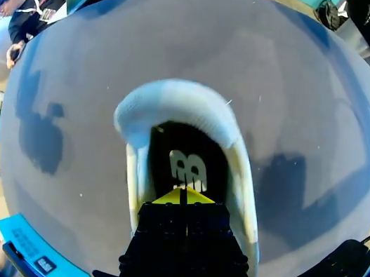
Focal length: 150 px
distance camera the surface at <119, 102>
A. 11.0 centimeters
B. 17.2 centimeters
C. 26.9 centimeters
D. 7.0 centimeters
B
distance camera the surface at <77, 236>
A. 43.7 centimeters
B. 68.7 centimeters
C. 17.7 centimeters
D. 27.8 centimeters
C
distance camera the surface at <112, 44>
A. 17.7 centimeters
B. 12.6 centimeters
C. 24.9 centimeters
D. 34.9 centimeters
A
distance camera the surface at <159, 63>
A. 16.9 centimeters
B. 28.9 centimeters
A
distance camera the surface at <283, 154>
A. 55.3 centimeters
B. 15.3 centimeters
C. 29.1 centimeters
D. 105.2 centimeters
B
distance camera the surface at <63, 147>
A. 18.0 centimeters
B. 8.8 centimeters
A
